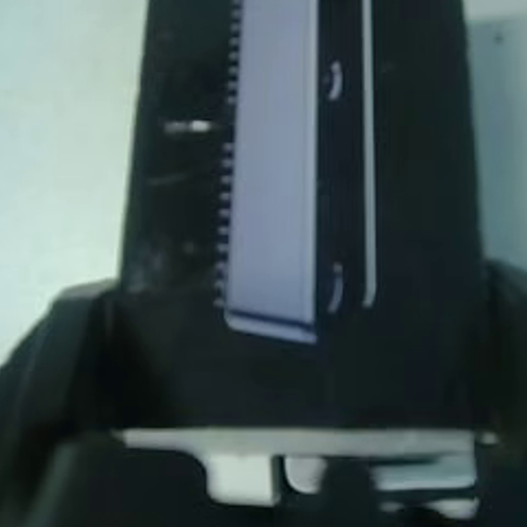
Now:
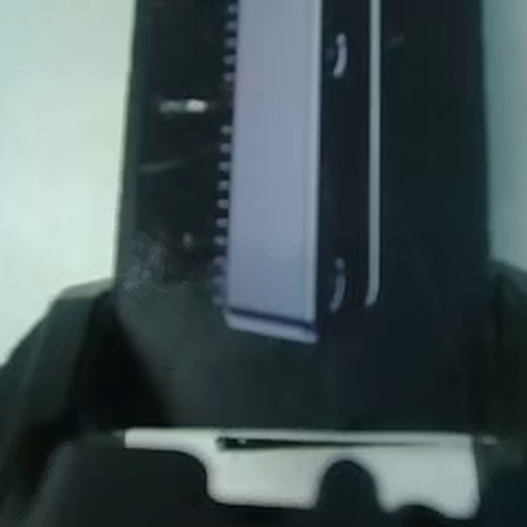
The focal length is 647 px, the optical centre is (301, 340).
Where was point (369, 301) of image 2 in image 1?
moved
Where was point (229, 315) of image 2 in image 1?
moved
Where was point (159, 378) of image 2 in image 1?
moved
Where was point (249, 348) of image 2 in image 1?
moved
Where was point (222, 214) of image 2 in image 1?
moved
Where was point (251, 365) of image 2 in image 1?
moved
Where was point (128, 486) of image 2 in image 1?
on the gripper
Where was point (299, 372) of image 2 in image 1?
moved
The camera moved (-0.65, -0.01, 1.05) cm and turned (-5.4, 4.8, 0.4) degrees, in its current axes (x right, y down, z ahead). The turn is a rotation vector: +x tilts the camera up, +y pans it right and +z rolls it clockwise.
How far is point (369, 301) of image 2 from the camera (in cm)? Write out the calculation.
Match in image 1: it moved, so can't triangulate
Estimated depth ≈ 9.9 cm
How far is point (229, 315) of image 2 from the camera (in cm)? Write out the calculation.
Match in image 1: it moved, so can't triangulate
Estimated depth ≈ 9.9 cm
